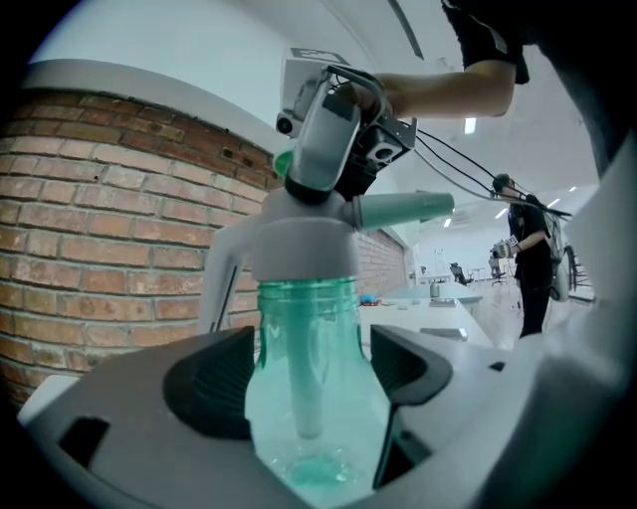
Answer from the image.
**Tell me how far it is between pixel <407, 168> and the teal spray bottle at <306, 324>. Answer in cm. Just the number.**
362

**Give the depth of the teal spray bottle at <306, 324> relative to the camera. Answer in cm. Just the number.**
6

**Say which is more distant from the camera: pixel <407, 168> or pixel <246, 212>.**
pixel <407, 168>

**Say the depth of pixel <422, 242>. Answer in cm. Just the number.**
319

